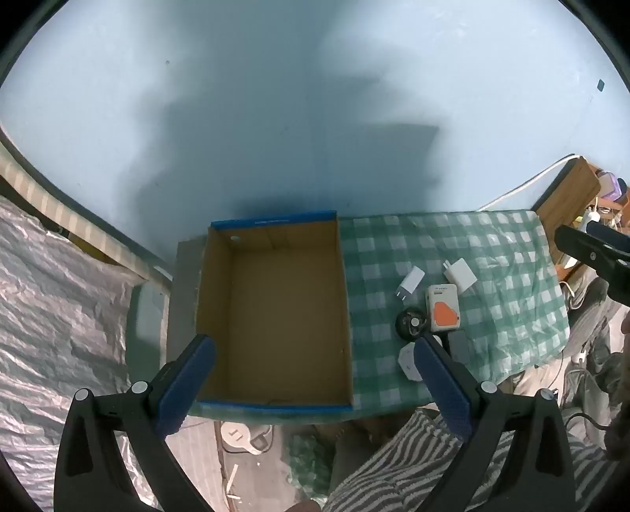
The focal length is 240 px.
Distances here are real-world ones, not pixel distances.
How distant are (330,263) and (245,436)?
0.74m

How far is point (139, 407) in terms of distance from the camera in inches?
2.09

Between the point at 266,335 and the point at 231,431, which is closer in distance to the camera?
the point at 266,335

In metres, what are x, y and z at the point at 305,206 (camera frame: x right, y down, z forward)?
(-0.016, -0.115, 0.469)

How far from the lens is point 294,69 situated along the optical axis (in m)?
0.22

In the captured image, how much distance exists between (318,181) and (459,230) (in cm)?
34.1

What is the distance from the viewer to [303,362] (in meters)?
0.40

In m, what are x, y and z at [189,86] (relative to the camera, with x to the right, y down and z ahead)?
(-0.155, -0.224, 0.212)

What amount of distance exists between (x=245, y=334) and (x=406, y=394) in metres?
0.31

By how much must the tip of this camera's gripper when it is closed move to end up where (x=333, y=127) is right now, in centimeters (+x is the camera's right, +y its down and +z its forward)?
(2.8, -23.1, 17.3)

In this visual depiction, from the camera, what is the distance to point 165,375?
0.07m

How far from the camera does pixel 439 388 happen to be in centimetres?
8.1

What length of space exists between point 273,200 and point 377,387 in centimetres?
38.9

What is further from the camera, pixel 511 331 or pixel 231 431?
pixel 231 431

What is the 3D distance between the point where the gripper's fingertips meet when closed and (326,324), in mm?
303

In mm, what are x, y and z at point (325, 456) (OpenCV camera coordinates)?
(47, 749, 732)

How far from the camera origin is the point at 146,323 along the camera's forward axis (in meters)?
0.61

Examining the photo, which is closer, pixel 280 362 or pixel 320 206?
pixel 280 362

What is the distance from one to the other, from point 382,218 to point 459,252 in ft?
0.62

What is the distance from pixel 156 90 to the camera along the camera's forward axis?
0.20 m

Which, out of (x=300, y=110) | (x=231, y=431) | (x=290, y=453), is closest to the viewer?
(x=300, y=110)

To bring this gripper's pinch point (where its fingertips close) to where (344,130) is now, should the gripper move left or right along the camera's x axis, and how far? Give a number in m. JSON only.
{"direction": "right", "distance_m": 0.045}

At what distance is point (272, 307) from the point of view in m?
0.45

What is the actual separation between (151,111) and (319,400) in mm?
520

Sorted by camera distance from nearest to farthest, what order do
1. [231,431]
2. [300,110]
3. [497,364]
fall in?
[300,110] < [497,364] < [231,431]

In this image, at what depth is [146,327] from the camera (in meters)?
0.61

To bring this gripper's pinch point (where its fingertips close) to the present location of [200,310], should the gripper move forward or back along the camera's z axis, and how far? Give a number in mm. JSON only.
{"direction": "forward", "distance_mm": 210}
